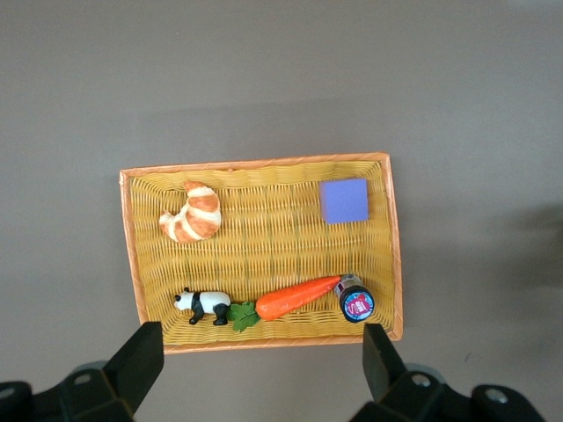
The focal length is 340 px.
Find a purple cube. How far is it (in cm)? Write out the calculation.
Position in the image: (344, 200)
Edge pixels: (342, 179), (347, 223)
Apparent span = √((347 - 342)² + (223 - 179)²) = 44 px
Actual span ≈ 6.3 cm
Distance from the camera = focal length × actual span / apparent span = 340 × 6.3 / 44 = 48.7 cm
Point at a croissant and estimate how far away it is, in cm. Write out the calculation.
Position in the image: (191, 214)
Edge pixels: (175, 241), (213, 191)
Apparent span = √((213 - 175)² + (241 - 191)²) = 63 px
Actual span ≈ 9.6 cm
Distance from the camera = focal length × actual span / apparent span = 340 × 9.6 / 63 = 51.8 cm
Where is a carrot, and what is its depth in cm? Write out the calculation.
Position in the image: (295, 296)
Edge pixels: (256, 311), (336, 284)
Apparent span = √((336 - 256)² + (311 - 284)²) = 84 px
Actual span ≈ 13.3 cm
Distance from the camera = focal length × actual span / apparent span = 340 × 13.3 / 84 = 53.8 cm
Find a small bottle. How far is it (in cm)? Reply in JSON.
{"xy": [357, 304], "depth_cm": 48.0}
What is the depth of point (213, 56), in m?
0.537
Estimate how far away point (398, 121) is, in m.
0.546
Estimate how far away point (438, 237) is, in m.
0.563
